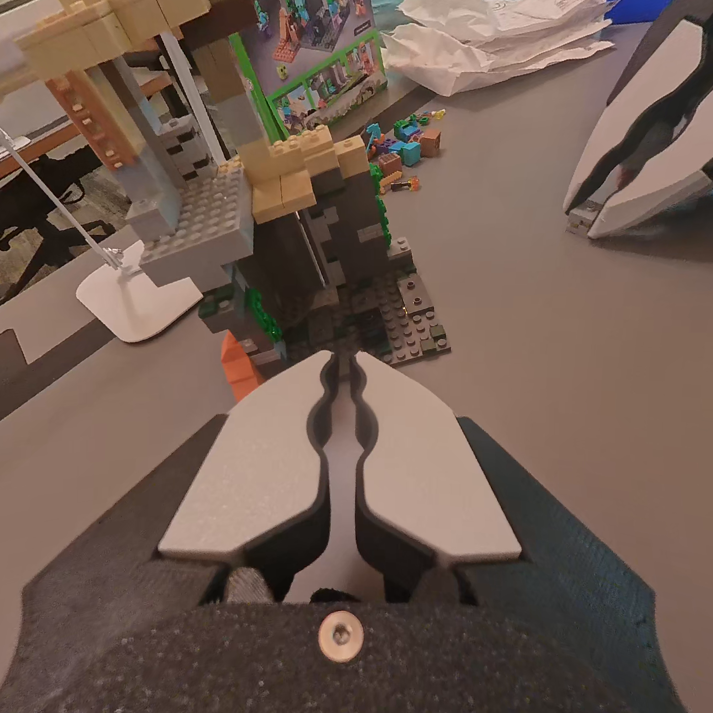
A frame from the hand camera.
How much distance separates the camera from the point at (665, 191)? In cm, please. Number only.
20.2
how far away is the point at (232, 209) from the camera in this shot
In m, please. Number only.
0.170
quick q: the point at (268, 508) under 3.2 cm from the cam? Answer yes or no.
no
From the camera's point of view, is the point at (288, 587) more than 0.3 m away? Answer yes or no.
no
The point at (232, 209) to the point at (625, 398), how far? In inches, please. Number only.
7.8
